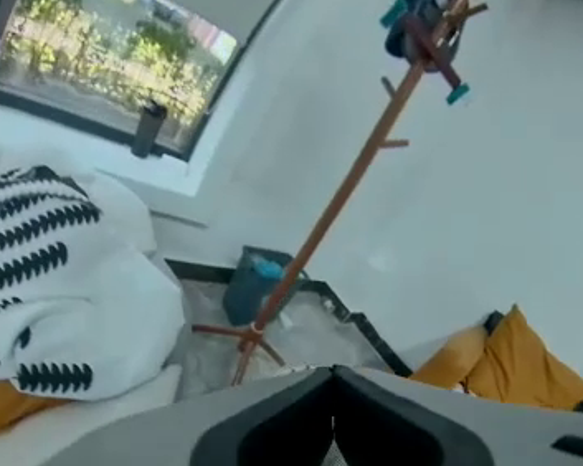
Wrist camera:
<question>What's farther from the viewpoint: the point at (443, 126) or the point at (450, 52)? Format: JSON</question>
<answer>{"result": "point at (443, 126)"}</answer>
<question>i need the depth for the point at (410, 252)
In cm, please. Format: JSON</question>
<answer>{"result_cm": 119.7}</answer>
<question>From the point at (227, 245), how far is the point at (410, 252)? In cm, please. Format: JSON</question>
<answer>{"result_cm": 89.8}</answer>
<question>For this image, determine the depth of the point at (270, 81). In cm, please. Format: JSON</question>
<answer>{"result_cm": 76.6}</answer>
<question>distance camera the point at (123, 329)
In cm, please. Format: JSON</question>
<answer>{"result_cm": 38.4}</answer>
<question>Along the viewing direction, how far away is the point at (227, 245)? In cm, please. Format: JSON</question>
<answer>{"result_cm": 103.4}</answer>
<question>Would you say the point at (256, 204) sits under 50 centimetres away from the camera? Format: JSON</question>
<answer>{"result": false}</answer>
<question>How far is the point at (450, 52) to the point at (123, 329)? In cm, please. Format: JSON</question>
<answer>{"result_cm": 83.4}</answer>
